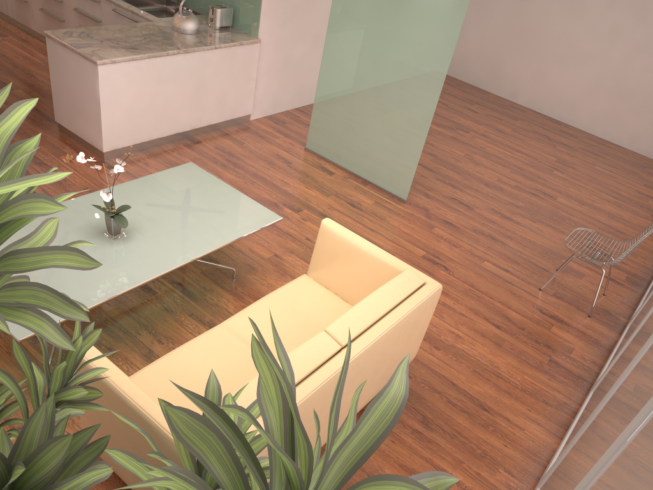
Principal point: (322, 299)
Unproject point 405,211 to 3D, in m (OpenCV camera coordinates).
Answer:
(0.81, -0.86, 5.46)

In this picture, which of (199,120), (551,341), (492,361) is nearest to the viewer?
(492,361)

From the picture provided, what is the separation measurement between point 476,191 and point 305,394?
14.5ft

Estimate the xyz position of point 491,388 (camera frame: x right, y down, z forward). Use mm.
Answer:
(1137, 596, 3789)

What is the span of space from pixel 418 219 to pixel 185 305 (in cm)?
254

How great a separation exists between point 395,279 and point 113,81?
10.6ft

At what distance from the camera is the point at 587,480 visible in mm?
1668

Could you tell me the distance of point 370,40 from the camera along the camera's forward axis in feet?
16.8

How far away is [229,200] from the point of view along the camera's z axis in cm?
392

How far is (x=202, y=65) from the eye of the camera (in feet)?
17.8

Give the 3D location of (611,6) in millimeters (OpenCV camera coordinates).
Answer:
(3915, -3967, 7607)

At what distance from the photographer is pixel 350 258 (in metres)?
3.44

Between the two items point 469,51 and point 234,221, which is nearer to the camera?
point 234,221

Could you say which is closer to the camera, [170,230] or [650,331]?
[650,331]

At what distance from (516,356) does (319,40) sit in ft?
15.0

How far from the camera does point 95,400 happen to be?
2392 millimetres

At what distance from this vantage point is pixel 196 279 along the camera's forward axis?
161 inches

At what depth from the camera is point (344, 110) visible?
559 cm

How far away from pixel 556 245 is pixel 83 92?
4578 mm

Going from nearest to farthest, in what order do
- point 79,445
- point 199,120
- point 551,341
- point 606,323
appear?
1. point 79,445
2. point 551,341
3. point 606,323
4. point 199,120

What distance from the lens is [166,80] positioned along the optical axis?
5.18 m

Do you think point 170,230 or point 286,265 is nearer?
point 170,230

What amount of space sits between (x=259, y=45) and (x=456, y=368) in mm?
4083
